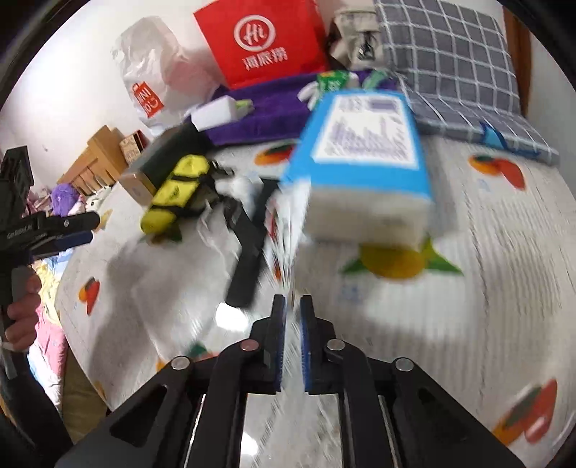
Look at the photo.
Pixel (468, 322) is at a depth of 10.0 centimetres.
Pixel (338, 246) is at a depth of 15.8 centimetres.
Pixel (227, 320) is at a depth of 14.7 centimetres.
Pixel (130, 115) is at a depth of 60.6 centimetres.
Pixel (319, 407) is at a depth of 10.1 centimetres.
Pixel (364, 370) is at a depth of 6.3 centimetres.
